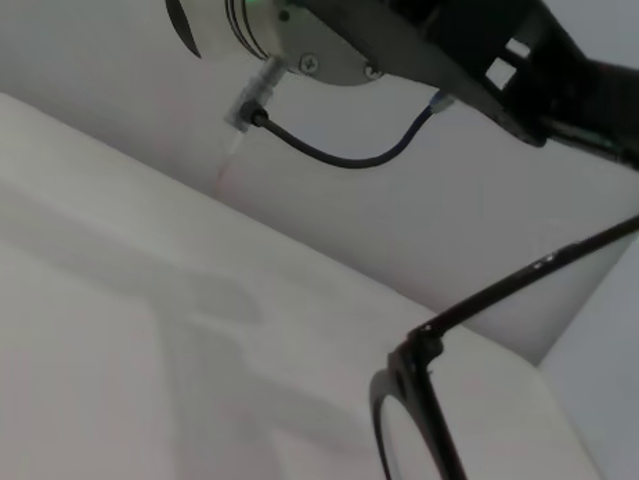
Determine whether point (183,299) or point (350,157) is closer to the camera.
point (183,299)
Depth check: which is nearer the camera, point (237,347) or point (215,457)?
point (215,457)
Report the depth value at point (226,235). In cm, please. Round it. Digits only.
75
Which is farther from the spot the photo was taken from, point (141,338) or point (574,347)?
point (574,347)
